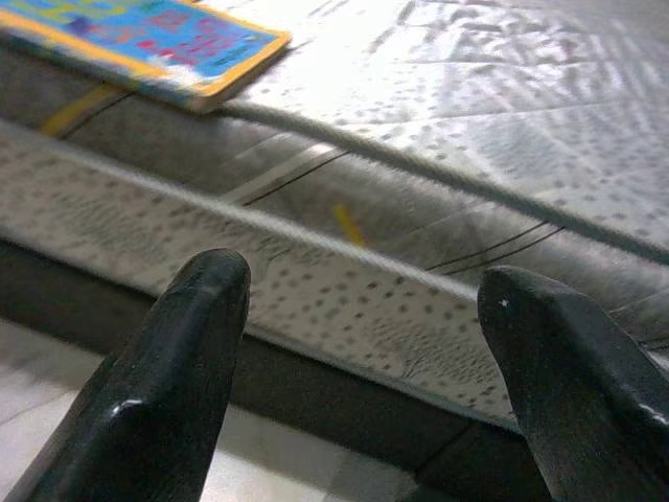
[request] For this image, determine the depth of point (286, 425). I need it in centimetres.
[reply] 53.3 cm.
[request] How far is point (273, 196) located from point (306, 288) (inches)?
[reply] 3.1 in.
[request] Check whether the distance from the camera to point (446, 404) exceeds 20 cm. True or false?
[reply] True.
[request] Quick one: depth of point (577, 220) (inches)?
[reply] 10.7 in.
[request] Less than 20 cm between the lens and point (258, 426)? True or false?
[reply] False.
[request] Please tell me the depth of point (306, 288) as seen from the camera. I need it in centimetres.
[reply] 32.7 cm.
